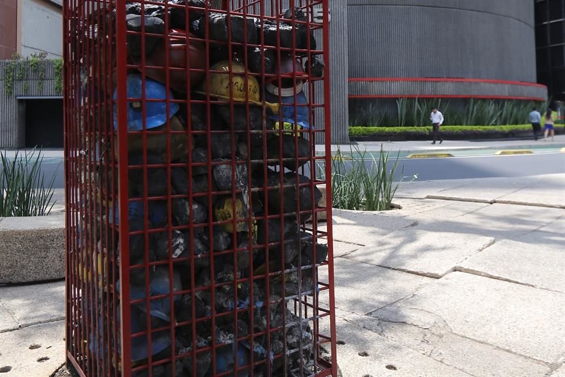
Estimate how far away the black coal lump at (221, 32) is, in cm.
188.2
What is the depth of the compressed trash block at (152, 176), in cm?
181.2
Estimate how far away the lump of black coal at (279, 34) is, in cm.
205.5
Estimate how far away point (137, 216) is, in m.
1.835
